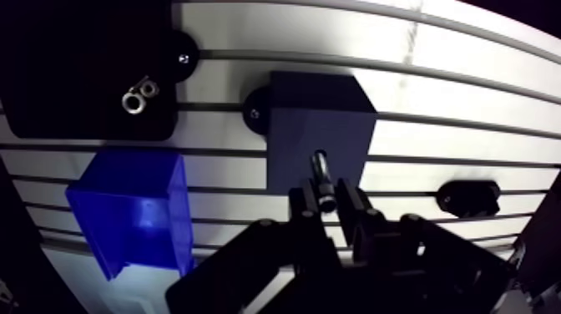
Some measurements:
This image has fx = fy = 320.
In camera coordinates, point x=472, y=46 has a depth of 10 inches.
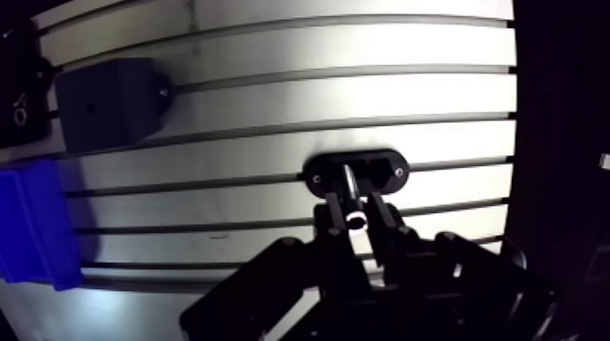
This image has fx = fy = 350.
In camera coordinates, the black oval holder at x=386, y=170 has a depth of 12 inches.
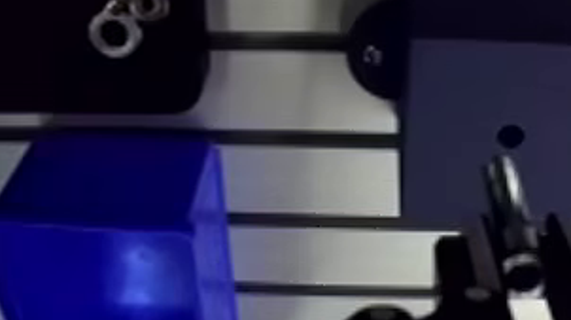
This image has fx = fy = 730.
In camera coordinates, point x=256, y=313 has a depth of 16 inches.
